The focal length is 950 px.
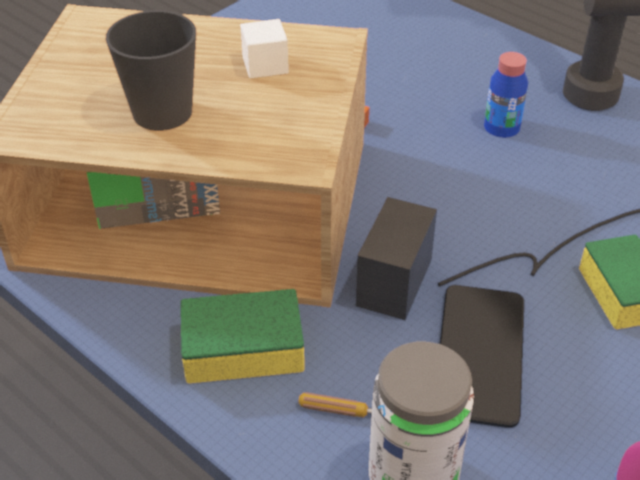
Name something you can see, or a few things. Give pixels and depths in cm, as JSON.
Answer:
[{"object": "bottle", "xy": [507, 96], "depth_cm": 108.9}, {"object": "block", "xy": [395, 258], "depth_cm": 88.3}]

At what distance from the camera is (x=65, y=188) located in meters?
1.052

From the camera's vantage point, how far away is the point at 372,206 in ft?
3.422

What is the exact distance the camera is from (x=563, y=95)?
1.191 metres

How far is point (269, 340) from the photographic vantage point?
0.854 meters

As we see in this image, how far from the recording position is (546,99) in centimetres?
118.5

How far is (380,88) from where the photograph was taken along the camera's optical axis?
120.4 centimetres

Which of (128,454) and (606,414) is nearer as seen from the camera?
(606,414)

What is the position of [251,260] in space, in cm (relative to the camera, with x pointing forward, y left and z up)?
(97.0, 7.0, -2.1)

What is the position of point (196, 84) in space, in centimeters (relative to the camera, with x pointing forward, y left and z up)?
(94.2, 12.2, 15.4)

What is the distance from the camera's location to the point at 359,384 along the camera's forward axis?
868mm

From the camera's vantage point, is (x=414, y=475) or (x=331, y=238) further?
(x=331, y=238)

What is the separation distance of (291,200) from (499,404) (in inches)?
13.04

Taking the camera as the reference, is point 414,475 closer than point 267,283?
Yes

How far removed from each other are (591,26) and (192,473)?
119.8 centimetres

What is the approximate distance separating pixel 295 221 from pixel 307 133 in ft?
0.496

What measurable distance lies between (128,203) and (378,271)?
280mm

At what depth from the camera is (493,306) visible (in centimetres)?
92.5
